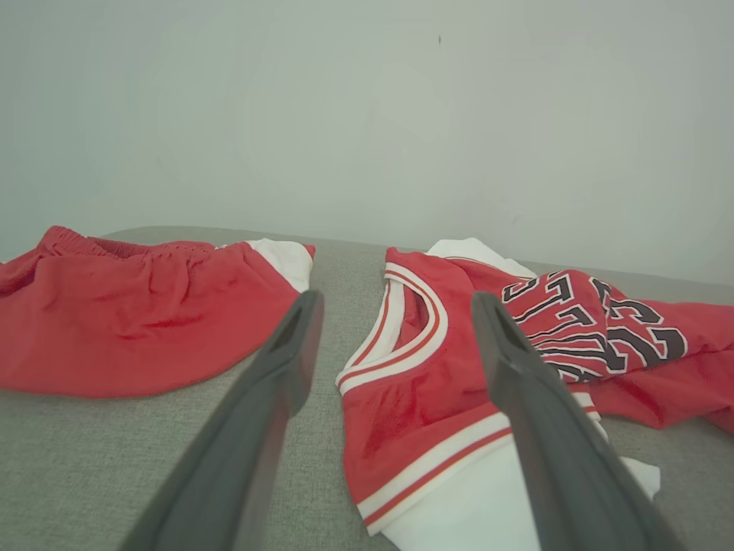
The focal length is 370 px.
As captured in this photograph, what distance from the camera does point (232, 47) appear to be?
53.7cm

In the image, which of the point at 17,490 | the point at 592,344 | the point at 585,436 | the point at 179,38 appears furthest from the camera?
the point at 179,38

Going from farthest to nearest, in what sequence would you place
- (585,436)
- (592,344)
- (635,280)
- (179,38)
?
1. (179,38)
2. (635,280)
3. (592,344)
4. (585,436)

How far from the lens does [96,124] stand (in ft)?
1.91

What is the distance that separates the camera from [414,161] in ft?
1.97

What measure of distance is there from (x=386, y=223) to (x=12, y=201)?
0.64 meters

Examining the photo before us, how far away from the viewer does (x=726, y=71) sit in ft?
1.74

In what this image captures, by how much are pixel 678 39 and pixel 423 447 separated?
2.278 feet

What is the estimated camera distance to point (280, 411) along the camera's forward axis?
3.01 inches

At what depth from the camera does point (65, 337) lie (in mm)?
231

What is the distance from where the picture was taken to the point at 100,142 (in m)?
0.59

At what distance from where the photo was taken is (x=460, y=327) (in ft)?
0.91

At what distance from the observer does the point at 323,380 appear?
250 mm

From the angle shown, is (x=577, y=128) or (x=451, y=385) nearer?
(x=451, y=385)

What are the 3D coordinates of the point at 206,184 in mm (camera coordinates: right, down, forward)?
(-262, -149, 621)

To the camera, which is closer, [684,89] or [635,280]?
[635,280]

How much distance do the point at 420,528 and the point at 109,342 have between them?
222 mm

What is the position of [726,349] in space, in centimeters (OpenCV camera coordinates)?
(29.4, 6.0, 27.5)

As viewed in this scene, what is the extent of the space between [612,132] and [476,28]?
271 mm

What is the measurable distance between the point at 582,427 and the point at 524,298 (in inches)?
10.58

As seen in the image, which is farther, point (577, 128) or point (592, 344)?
point (577, 128)

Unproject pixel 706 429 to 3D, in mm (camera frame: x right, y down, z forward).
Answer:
(241, 109, 237)

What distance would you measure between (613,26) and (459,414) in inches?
24.17
